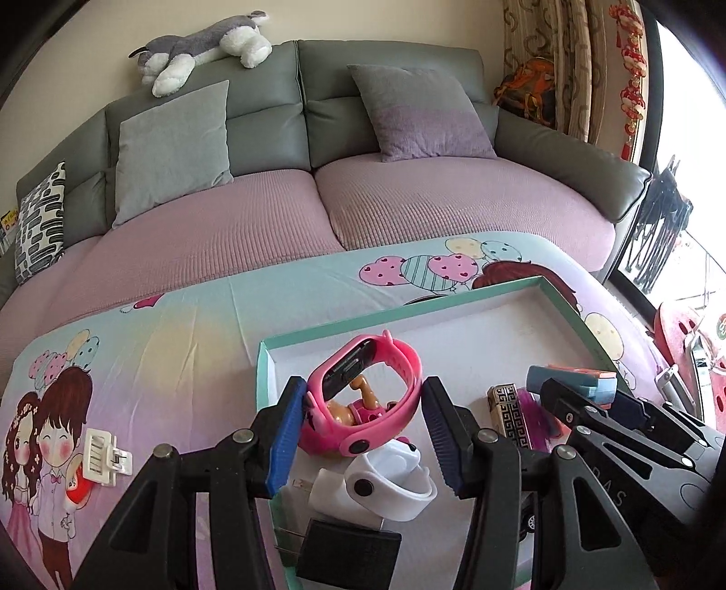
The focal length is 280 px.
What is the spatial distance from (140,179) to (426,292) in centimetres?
79.8

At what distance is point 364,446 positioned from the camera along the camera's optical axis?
10.4cm

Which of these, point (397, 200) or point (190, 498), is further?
point (397, 200)

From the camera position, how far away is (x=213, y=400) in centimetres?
20.9

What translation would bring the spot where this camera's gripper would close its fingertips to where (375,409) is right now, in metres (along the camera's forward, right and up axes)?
(0.044, 0.009, -0.028)

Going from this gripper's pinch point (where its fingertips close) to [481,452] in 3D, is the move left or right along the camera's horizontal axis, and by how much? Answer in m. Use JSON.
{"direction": "right", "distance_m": 0.035}

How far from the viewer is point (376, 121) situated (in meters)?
0.661

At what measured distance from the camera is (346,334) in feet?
0.766

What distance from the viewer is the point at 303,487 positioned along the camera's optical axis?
0.458ft

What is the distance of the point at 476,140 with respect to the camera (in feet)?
2.298

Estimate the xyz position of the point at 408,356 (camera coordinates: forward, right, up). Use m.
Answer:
(0.131, 0.022, -0.021)

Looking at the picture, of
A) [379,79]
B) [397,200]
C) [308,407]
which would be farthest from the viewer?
[379,79]

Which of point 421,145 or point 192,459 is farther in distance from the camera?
point 421,145

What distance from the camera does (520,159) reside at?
77.2 centimetres

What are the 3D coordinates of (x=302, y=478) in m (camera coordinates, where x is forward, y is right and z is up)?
(0.165, -0.040, -0.114)

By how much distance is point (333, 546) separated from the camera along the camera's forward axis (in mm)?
108

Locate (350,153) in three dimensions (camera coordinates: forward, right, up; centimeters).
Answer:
(76.9, -3.6, 49.8)

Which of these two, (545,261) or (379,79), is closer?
(545,261)

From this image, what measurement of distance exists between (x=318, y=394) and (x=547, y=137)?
112.6cm

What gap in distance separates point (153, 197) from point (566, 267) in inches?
36.44

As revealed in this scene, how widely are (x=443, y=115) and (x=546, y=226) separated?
0.476 m

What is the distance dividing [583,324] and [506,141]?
37.82 inches

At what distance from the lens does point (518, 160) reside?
77.9cm

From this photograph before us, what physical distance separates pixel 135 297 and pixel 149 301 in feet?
0.209

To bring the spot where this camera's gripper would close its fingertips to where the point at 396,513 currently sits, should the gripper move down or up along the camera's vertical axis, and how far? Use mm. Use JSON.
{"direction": "down", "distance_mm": 66}

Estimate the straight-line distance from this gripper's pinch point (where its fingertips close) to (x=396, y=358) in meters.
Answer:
0.022

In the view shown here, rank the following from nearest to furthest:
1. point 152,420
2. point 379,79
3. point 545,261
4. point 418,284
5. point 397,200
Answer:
point 152,420 < point 418,284 < point 545,261 < point 397,200 < point 379,79
